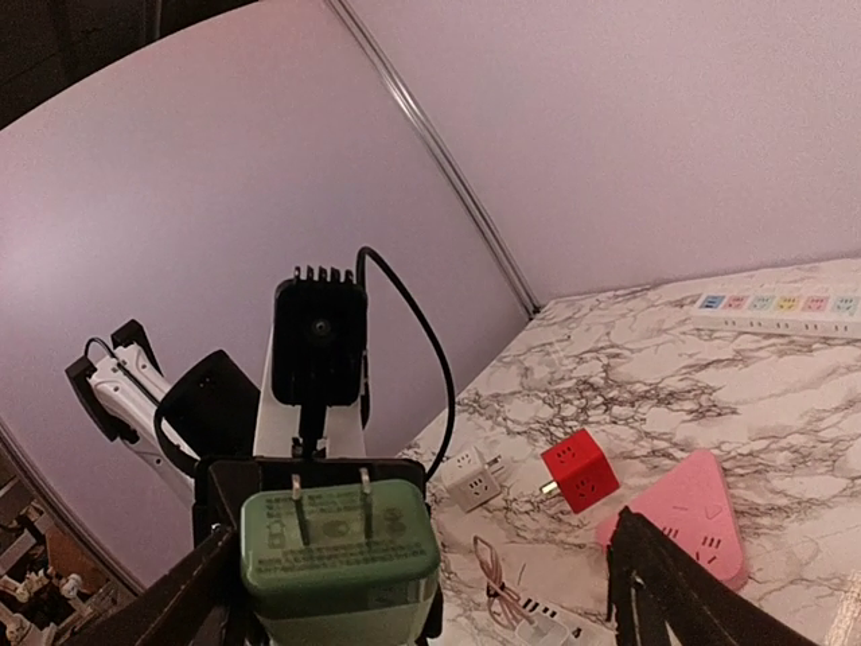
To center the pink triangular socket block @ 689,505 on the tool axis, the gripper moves 23 centimeters right and 20 centimeters down.
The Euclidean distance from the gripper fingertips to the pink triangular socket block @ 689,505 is 35 centimeters.
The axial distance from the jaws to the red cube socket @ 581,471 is 27 centimeters.
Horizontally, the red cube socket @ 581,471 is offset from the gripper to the right.
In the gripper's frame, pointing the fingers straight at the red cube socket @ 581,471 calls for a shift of 17 centimeters right and 24 centimeters down.
